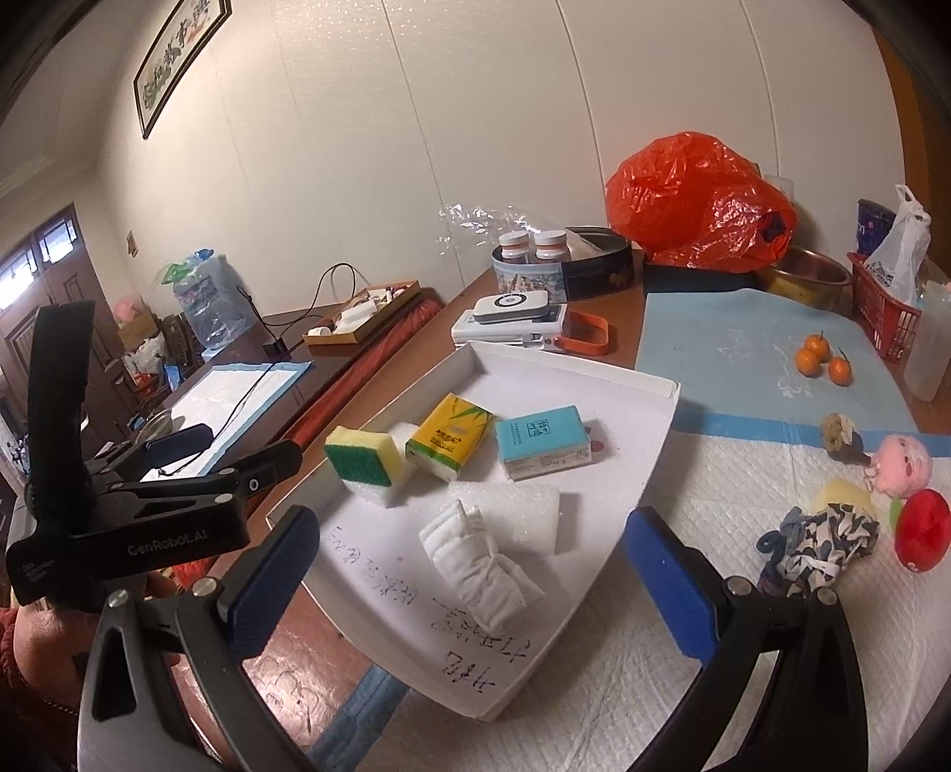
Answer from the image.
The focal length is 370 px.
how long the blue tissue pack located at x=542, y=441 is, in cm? around 7.5 cm
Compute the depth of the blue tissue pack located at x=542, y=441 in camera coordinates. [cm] around 29.2 cm
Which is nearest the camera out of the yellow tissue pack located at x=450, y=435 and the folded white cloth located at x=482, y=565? the folded white cloth
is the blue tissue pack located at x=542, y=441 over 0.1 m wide no
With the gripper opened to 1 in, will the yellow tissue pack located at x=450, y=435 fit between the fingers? no
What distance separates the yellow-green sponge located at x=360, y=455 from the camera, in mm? around 289 mm
